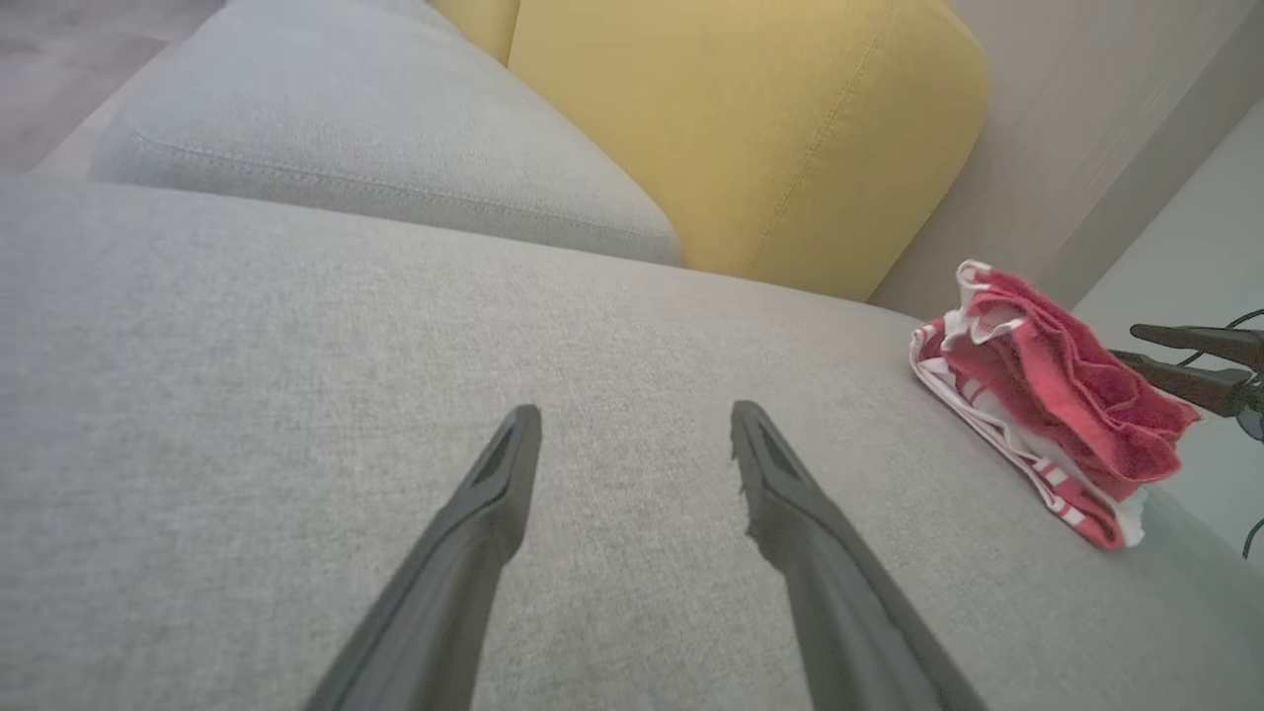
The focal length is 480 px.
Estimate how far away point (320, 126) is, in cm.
39.7
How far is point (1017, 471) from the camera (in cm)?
28.4
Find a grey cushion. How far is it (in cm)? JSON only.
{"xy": [375, 148], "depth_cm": 41.2}
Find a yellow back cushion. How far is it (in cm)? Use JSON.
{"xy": [741, 129], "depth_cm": 58.9}
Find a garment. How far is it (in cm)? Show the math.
Location: (1047, 395)
Endpoints: (1007, 459), (1098, 339)
Apparent size = √((1098 − 1007)² + (459 − 339)²) = 151 px
Actual size ≈ 8.3 cm
Distance = focal length × actual size ÷ apparent size = 480 × 8.3 ÷ 151 = 26.4 cm
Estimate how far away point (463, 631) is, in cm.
6.5
